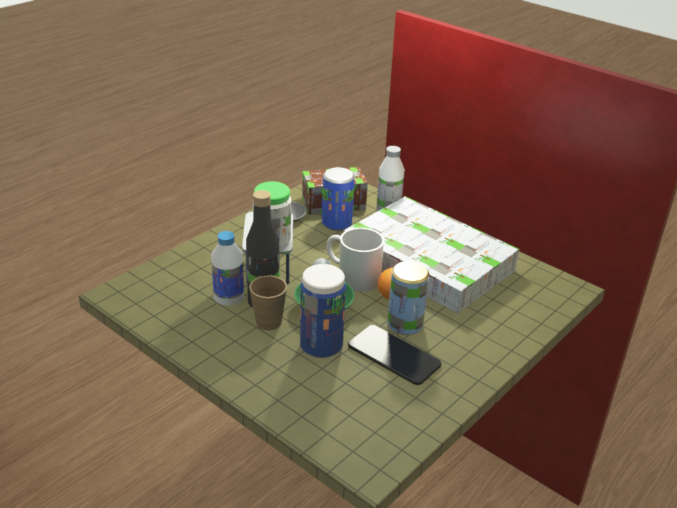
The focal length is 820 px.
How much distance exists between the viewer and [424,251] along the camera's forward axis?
63.38 inches

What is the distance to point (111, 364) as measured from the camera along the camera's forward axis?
8.631 ft

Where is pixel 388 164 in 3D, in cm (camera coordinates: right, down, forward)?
(10.6, -19.0, 174.4)

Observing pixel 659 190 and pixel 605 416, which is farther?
pixel 605 416

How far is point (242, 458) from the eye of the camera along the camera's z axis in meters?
2.323

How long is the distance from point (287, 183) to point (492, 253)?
2.138 meters

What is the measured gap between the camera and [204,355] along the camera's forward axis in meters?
1.411

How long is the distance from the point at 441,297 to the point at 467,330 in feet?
0.287

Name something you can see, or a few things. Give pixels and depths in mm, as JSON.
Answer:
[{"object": "jar", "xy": [322, 310], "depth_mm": 1353}, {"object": "box", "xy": [442, 251], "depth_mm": 1612}]

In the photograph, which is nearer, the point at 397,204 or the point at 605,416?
the point at 397,204

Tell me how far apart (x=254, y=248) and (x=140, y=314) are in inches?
9.90

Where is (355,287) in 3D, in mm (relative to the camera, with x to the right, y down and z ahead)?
(32, 65, 1577)

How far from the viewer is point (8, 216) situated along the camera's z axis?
3.349 m

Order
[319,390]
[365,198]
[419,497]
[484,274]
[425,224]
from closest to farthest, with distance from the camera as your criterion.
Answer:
[319,390], [484,274], [425,224], [365,198], [419,497]

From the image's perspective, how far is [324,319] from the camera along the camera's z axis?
1.364 metres

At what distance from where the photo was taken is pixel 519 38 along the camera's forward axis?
5.400m

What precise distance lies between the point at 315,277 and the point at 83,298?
1.567 feet

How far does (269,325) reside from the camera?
1.466 metres
